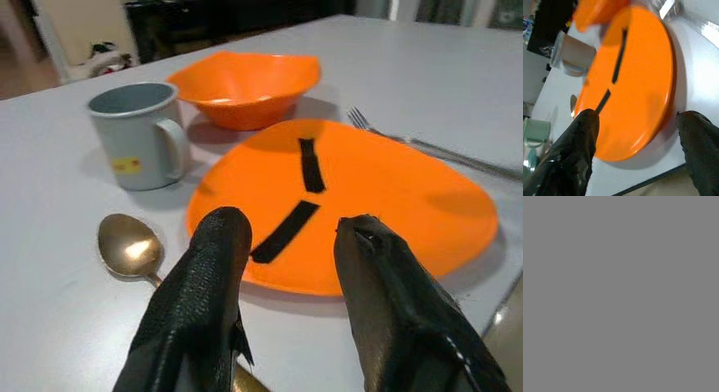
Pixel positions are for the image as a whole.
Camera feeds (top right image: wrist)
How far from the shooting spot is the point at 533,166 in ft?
1.71

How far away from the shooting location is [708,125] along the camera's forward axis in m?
0.08

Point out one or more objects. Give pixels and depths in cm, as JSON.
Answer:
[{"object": "plate", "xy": [636, 78], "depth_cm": 22.0}]

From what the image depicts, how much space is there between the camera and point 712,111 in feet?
0.43

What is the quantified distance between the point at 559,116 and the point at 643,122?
39.3 centimetres

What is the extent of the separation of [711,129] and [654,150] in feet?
0.34

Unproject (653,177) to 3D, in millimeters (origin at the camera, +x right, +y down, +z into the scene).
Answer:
(33, 78, 164)

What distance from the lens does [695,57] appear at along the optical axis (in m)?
0.15

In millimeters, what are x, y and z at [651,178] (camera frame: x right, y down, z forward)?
(31, 80, 165)

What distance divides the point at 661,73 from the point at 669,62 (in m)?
0.01

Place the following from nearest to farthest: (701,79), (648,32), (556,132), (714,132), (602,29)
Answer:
(714,132) < (701,79) < (648,32) < (602,29) < (556,132)

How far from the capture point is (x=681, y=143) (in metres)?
0.10

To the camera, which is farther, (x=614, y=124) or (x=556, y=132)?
(x=556, y=132)

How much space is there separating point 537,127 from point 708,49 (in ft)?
1.88

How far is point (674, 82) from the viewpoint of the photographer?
0.17 metres

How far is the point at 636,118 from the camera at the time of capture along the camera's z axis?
19.8 centimetres

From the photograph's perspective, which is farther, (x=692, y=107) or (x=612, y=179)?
(x=612, y=179)

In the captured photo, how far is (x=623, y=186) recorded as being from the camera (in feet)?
0.65
